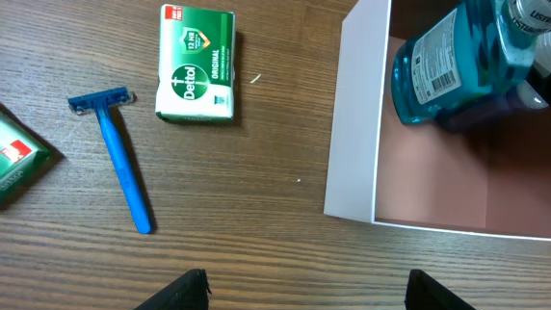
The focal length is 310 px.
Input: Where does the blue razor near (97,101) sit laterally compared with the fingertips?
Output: 15.7 centimetres to the left, more or less.
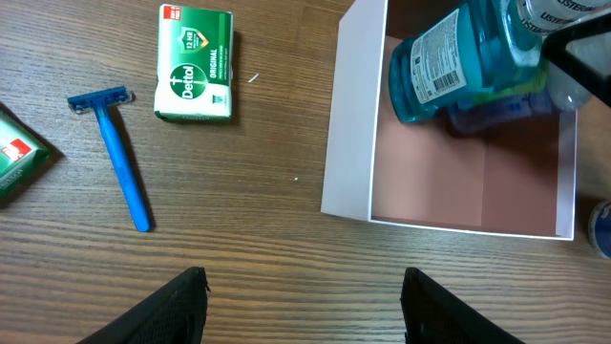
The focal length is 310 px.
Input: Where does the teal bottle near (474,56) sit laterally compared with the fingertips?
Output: 11.9 centimetres to the right, more or less.
